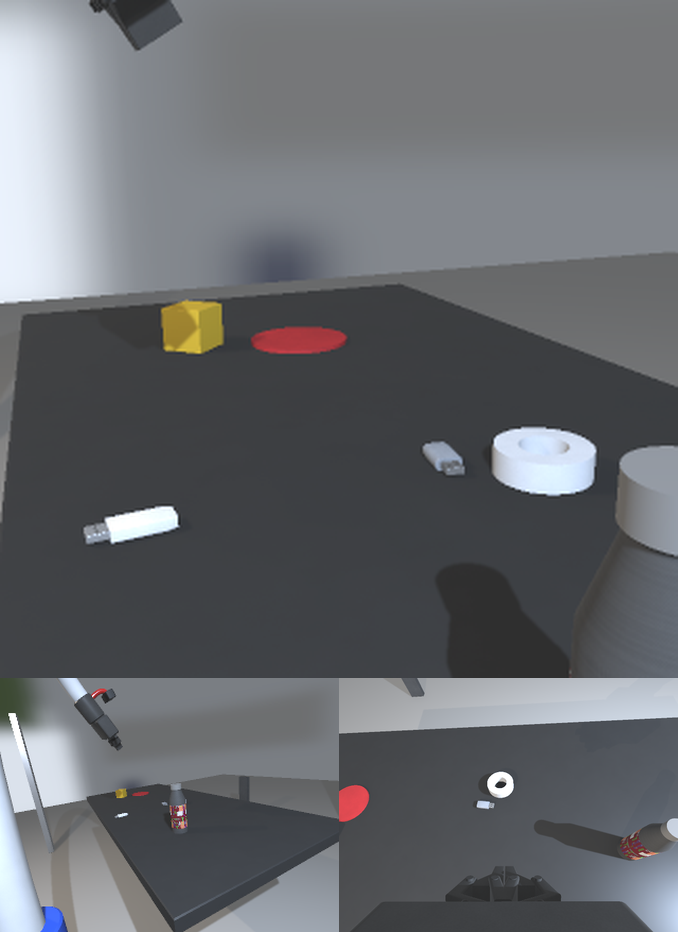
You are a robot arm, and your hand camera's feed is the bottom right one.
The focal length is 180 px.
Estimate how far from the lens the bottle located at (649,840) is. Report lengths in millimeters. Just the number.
285
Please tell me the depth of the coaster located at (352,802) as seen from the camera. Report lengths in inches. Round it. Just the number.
19
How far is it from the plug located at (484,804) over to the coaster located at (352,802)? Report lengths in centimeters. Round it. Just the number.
35
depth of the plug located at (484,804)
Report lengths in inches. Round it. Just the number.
17
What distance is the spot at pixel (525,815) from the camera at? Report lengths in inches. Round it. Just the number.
17
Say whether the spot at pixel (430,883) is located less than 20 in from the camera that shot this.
yes
